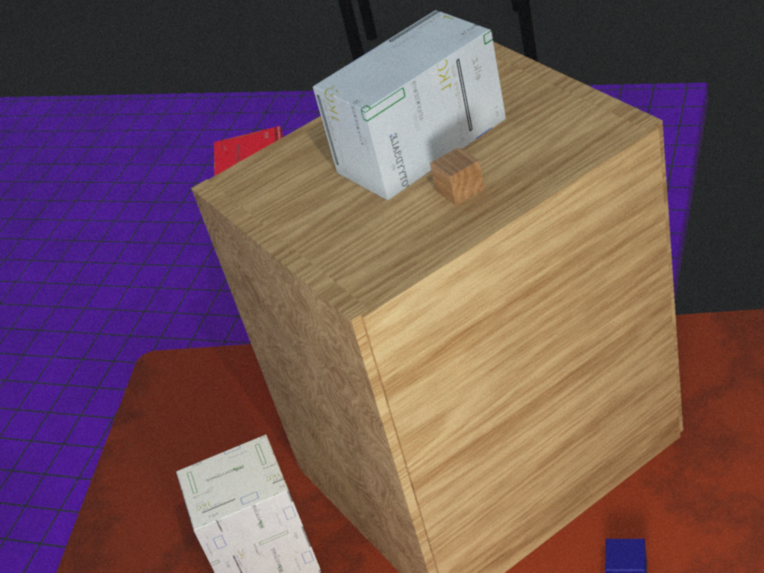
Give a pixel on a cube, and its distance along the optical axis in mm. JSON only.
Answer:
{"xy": [457, 176], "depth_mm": 811}

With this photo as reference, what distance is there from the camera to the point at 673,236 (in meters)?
1.259

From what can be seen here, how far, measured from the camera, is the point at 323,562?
103.2cm

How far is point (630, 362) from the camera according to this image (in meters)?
0.956

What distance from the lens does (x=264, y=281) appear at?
2.874 ft

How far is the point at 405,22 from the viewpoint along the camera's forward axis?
10.203 ft

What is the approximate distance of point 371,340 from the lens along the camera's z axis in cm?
77.0

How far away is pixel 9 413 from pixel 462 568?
1.856 ft

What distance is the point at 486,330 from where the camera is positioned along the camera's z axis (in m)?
0.833

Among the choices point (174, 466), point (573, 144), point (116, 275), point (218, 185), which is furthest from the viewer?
point (116, 275)

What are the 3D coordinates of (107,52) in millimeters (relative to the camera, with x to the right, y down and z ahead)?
(-767, -653, 3338)

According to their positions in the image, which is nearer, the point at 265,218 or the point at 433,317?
the point at 433,317

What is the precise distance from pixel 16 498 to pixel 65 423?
3.89 inches

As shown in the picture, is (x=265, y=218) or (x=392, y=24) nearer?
(x=265, y=218)

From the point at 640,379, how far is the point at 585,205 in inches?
8.06

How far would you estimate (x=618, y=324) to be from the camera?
3.027ft

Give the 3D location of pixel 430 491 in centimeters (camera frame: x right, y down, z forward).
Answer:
(3.6, 15.0, 87.8)

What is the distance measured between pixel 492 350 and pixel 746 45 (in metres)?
2.082
